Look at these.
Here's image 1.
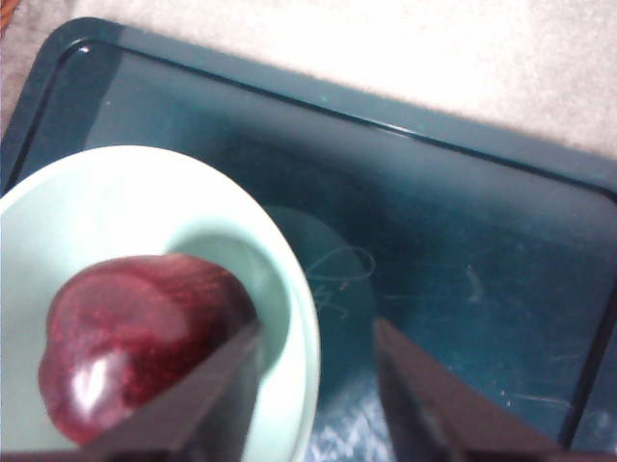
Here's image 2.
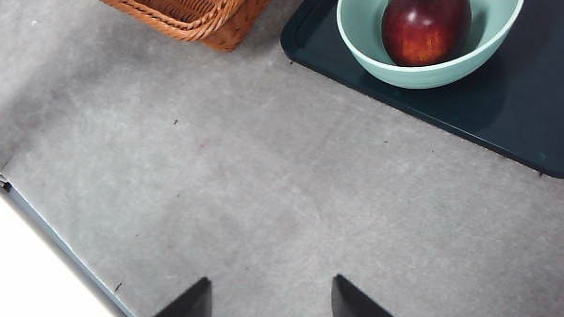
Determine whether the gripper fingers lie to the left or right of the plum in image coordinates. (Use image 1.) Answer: right
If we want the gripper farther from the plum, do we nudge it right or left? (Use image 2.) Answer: left
